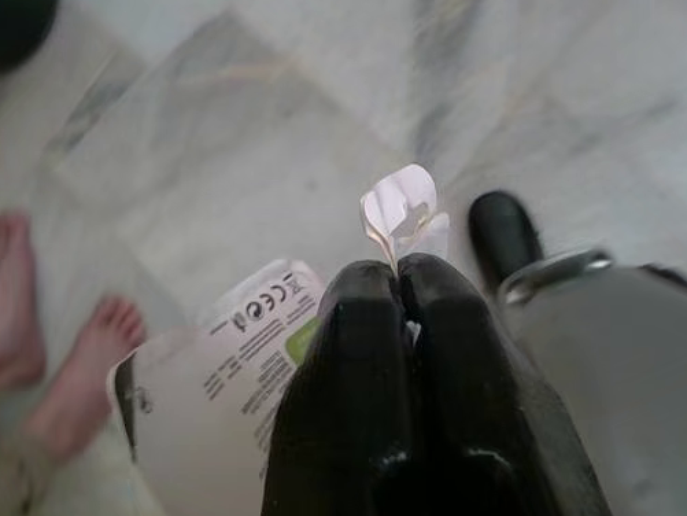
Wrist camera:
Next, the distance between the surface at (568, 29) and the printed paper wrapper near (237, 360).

My estimate is 58.4 centimeters.

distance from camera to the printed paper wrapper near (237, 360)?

It's 15.3 centimeters away.

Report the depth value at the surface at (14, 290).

Close to 74.6 centimeters.

